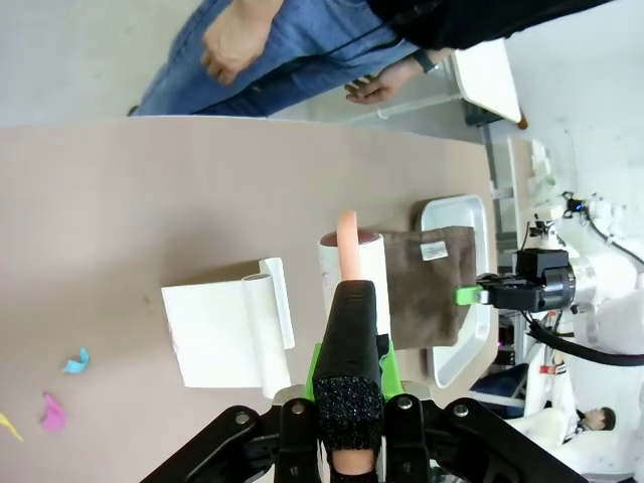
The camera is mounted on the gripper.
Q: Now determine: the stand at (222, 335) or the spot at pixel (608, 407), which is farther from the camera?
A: The spot at pixel (608, 407)
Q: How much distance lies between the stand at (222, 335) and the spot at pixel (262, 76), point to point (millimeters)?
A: Approx. 422 millimeters
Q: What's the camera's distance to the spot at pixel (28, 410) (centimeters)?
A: Approx. 21.8 centimeters
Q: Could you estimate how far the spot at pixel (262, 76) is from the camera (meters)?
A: Approx. 0.543 meters
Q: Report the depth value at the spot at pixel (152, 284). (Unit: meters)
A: Approx. 0.313 meters
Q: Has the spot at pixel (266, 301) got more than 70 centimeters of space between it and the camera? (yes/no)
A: No
